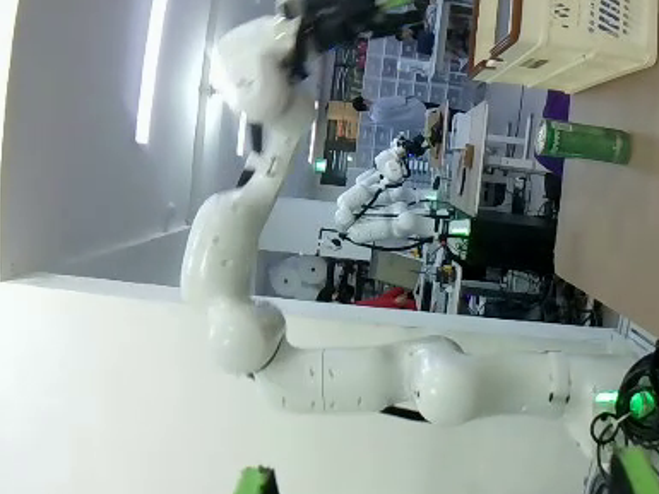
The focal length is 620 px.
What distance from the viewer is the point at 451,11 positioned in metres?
6.262

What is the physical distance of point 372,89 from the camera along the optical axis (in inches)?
251.00

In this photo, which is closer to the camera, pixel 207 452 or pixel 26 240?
pixel 207 452

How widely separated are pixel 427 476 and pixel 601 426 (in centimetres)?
121.2

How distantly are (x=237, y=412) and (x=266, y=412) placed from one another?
102mm

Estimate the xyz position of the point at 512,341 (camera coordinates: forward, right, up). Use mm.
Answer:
(1928, 595, -307)

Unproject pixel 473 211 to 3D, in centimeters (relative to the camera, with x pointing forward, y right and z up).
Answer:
(304.5, 72.3, 18.5)

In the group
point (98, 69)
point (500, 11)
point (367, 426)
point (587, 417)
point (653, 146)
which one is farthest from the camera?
point (98, 69)

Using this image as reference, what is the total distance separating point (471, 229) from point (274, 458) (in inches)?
64.35

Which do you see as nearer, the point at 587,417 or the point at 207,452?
the point at 587,417

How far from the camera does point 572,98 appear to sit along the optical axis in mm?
1082

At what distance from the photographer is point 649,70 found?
74.2 cm

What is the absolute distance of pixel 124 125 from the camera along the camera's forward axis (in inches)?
119.56

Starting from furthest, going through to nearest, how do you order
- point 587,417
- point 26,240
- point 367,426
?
1. point 26,240
2. point 367,426
3. point 587,417

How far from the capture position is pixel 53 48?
226.4 centimetres

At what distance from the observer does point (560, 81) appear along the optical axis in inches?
38.47

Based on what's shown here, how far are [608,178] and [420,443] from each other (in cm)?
133.8

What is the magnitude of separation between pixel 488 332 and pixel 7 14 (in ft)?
6.801

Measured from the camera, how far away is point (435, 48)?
626.0 cm

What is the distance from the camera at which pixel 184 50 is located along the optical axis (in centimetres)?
370.0

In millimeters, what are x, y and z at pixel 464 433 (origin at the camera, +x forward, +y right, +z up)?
(1945, 443, -621)

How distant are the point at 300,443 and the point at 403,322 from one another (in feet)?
1.779

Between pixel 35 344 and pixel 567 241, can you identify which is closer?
pixel 567 241
